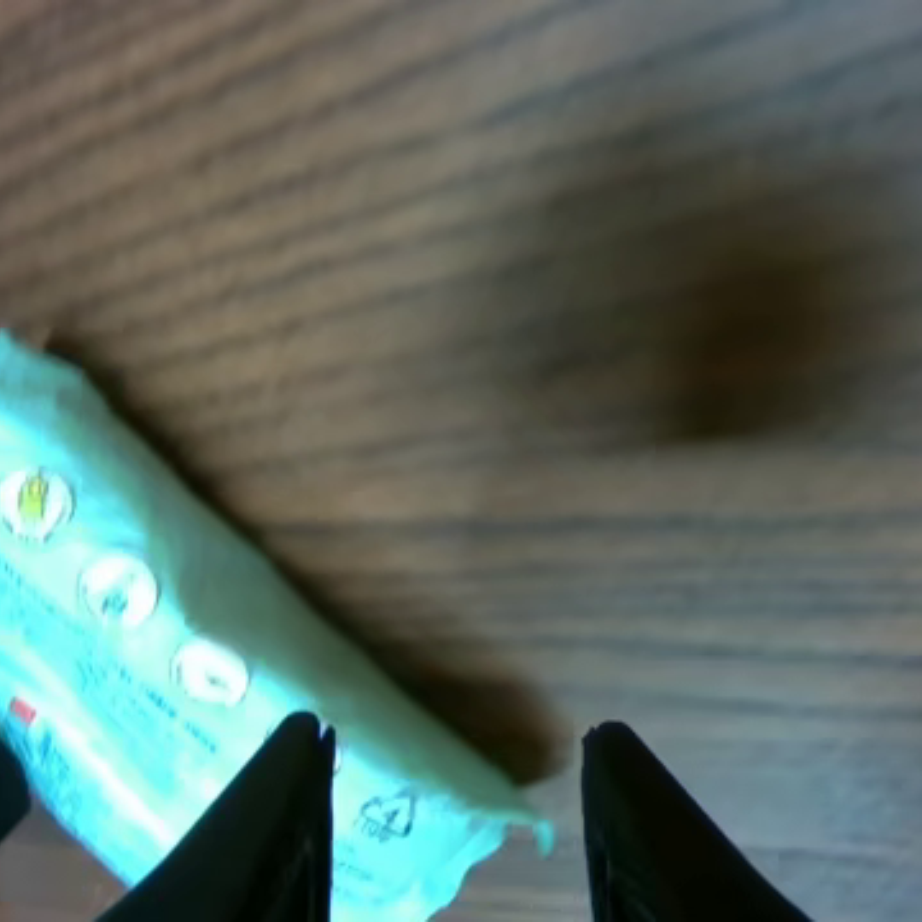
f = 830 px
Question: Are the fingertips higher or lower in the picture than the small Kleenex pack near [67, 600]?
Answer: The fingertips are lower in the picture.

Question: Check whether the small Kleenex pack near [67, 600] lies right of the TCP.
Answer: Nope

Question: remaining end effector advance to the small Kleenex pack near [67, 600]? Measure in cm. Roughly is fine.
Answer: About 4cm along the axis.

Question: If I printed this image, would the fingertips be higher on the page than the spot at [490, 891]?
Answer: Yep.

